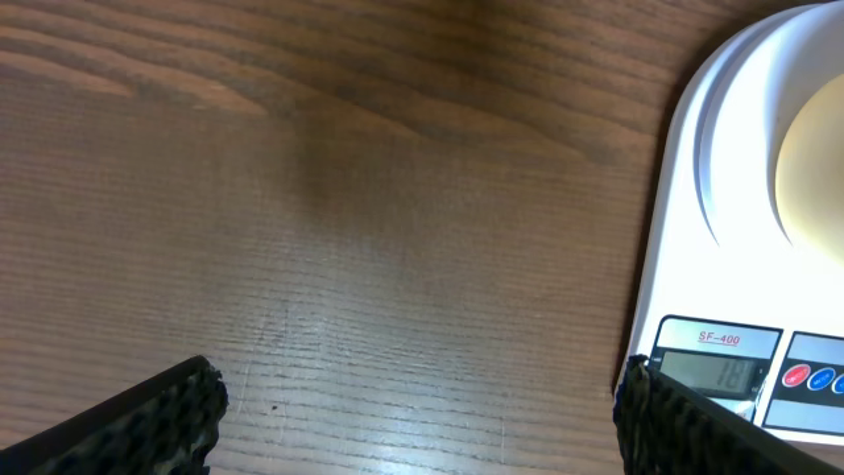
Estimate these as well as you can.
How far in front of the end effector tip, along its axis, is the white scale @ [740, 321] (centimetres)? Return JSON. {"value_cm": 10.2}
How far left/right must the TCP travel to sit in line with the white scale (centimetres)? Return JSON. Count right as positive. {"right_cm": 15.8}
